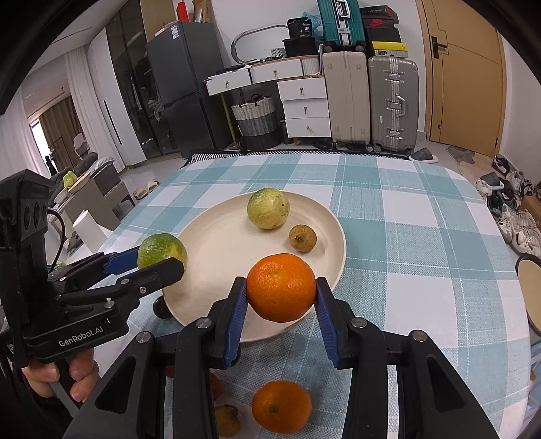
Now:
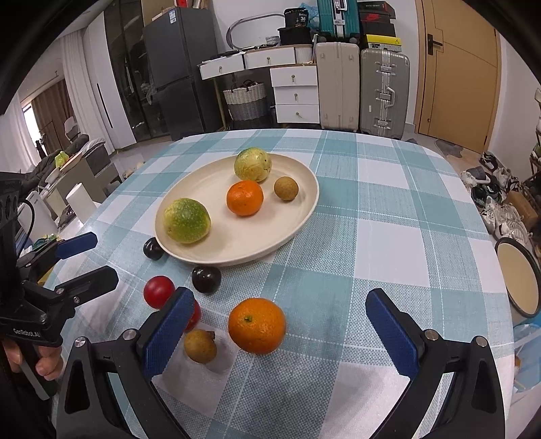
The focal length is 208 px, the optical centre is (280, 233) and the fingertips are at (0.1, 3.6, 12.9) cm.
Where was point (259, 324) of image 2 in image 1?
[285, 414]
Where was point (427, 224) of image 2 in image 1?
[457, 271]
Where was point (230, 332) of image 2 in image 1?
[254, 417]
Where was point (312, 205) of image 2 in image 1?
[340, 265]
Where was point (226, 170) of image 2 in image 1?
[238, 210]
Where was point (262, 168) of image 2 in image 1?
[279, 214]
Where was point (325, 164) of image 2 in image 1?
[347, 201]
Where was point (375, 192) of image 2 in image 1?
[403, 235]
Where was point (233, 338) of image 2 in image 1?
[257, 420]
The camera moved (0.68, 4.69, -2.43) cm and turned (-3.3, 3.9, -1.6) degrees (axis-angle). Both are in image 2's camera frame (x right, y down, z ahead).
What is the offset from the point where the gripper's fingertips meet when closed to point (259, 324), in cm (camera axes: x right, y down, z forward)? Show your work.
Same point in image 1: (285, 414)
Lens distortion: too large to triangulate
Depth ≈ 12.0 cm
Right of the camera ≈ -1.3 cm
Down from the camera ≈ 5.7 cm
Offset = (right, down, depth) - fingertips = (-1.3, 5.7, 12.0) - (0.1, 3.6, 12.9) = (-1.4, 2.1, -0.9) cm
Is that point where the fingertips would close? maybe
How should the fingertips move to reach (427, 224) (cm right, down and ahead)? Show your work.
Same point in image 1: (457, 271)
Lens distortion: too large to triangulate
Depth ≈ 19.8 cm
Right of the camera ≈ 17.1 cm
Down from the camera ≈ -1.1 cm
Offset = (right, down, depth) - fingertips = (17.1, -1.1, 19.8) - (0.1, 3.6, 12.9) = (17.0, -4.7, 6.9) cm
Is that point where the fingertips would close? no
